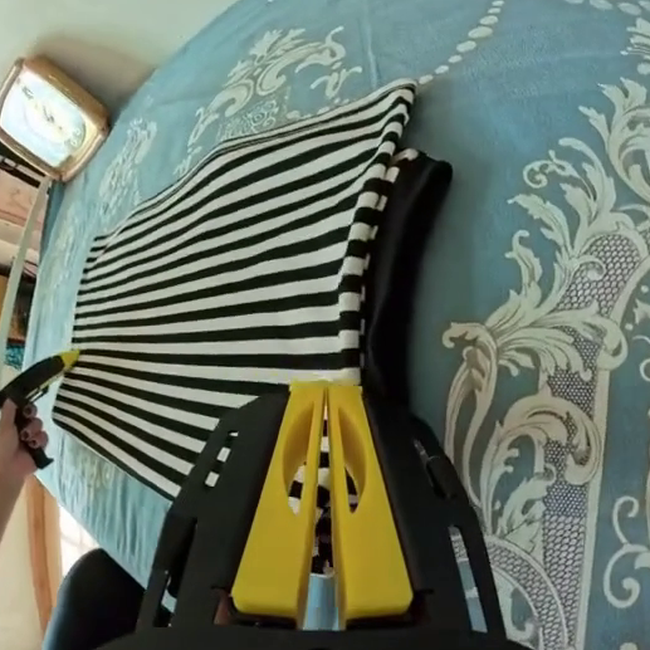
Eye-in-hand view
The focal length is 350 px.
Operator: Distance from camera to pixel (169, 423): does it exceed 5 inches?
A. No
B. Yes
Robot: B. Yes
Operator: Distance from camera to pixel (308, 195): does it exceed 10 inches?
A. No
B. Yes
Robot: A. No
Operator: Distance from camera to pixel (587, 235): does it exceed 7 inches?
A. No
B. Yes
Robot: A. No
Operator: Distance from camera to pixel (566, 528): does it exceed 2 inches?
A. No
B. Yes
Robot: B. Yes
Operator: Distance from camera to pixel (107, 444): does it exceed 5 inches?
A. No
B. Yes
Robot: B. Yes
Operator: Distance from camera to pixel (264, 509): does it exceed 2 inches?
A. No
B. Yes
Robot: B. Yes
